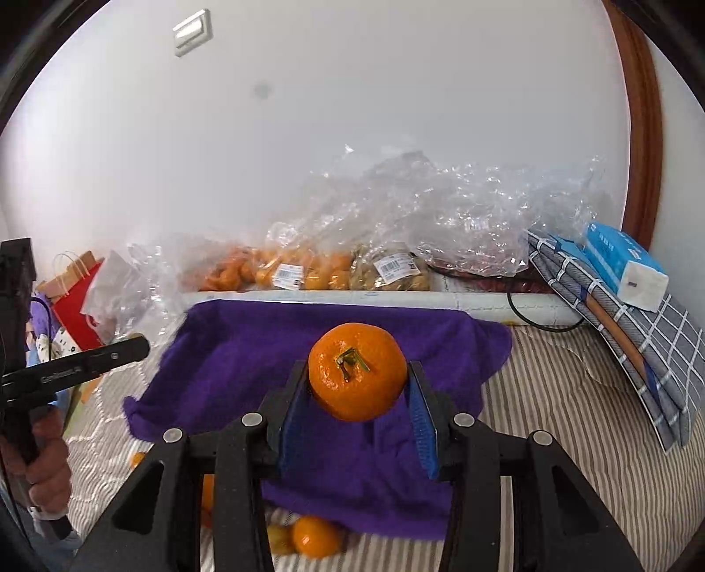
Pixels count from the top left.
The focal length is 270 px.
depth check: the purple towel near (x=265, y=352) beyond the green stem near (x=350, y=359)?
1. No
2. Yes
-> 2. Yes
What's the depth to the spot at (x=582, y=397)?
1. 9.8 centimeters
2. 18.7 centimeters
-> 2. 18.7 centimeters
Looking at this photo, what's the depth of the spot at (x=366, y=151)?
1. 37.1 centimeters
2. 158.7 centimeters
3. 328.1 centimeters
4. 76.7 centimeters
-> 1. 37.1 centimeters
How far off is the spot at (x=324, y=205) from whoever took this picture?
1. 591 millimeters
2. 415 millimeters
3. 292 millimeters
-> 2. 415 millimeters
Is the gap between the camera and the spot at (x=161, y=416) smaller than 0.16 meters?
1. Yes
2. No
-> 2. No
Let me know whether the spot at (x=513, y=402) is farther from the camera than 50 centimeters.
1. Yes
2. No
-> 2. No
